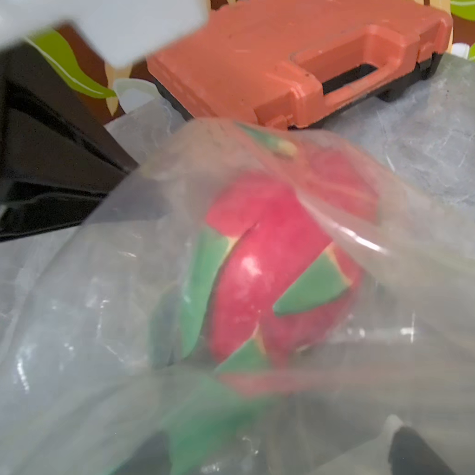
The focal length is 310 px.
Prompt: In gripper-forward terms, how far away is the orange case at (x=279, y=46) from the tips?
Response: For the fingertips to be even with the orange case at (x=279, y=46), the arm must advance 0.280 m.

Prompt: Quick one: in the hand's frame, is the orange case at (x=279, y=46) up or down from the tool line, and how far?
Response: The up/down move of the end effector in its own frame that lines it up with the orange case at (x=279, y=46) is 0.130 m up.

